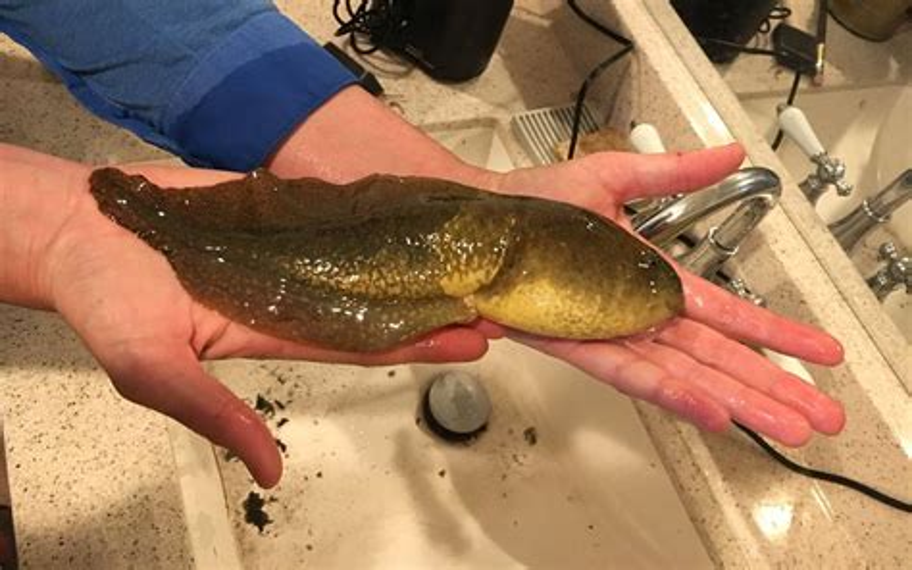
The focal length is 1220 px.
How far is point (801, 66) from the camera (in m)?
0.781
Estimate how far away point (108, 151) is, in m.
0.664
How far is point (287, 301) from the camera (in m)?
0.527
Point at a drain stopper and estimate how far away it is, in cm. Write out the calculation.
Pixel: (456, 405)
Edge pixels: (447, 372), (464, 438)
Size in pixels = sqrt((464 - 447)^2 + (438 - 372)^2) = 68 px
Real size ≈ 3.8 cm
Distance from the camera = focal length * real size / size in pixels = 1220 * 3.8 / 68 = 68.2 cm
